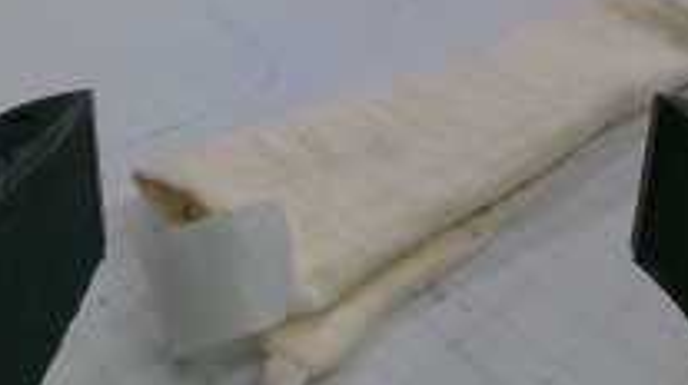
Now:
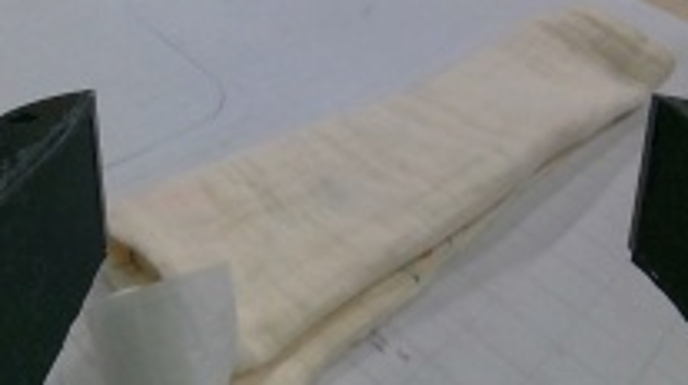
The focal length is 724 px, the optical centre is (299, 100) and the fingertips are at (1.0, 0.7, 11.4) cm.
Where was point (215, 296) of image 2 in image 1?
[269, 229]
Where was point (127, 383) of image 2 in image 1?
[182, 318]
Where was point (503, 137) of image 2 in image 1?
[561, 98]
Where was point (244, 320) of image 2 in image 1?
[299, 265]
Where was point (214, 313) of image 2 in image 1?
[268, 246]
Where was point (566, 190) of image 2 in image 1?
[630, 156]
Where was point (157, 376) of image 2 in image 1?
[212, 308]
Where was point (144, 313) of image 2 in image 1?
[198, 246]
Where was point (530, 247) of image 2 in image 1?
[593, 209]
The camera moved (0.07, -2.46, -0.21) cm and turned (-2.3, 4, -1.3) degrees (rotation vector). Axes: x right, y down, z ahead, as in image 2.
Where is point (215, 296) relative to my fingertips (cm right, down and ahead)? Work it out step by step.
Same point in image 1: (269, 229)
Lens distortion: small
With the camera's turn undone = (269, 229) rotated by (2.3, -4, 1.3) degrees = (216, 199)
Parallax in y = 199 - 296 = -97 px
Pixels from centre = 199 - 100 = 99 px
Depth = (focal length * move down - pixels from centre * move ahead) / parallax = (724 * (-2.46) - 99 * (-0.21)) / (-97) = (-1781.04 - (-20.79)) / (-97) = -1760.25 / (-97) = 18.1 cm
Right of the camera = (x - centre x) * depth / focal length = (215 - 299) * 18.1 / 724 = -2.1 cm
Down from the camera = (y - centre y) * depth / focal length = (296 - 100) * 18.1 / 724 = 4.9 cm
Offset = (right, down, depth) - fingertips = (-2.1, 4.9, 18.1) - (1.0, 0.7, 11.4) = (-3.1, 4.2, 6.7) cm
Between the fingers? no
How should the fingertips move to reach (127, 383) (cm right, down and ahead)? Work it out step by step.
Same point in image 1: (182, 318)
Lens distortion: small
With the camera's turn undone = (182, 318) rotated by (2.3, -4, 1.3) degrees = (126, 286)
Parallax in y = 286 - 383 = -97 px
Pixels from centre = 286 - 100 = 186 px
Depth = (focal length * move down - pixels from centre * move ahead) / parallax = (724 * (-2.46) - 186 * (-0.21)) / (-97) = (-1781.04 - (-39.06)) / (-97) = -1741.98 / (-97) = 18.0 cm
Right of the camera = (x - centre x) * depth / focal length = (127 - 299) * 18.0 / 724 = -4.3 cm
Down from the camera = (y - centre y) * depth / focal length = (383 - 100) * 18.0 / 724 = 7.0 cm
Offset = (right, down, depth) - fingertips = (-4.3, 7.0, 18.0) - (1.0, 0.7, 11.4) = (-5.3, 6.3, 6.6) cm
Between the fingers? no
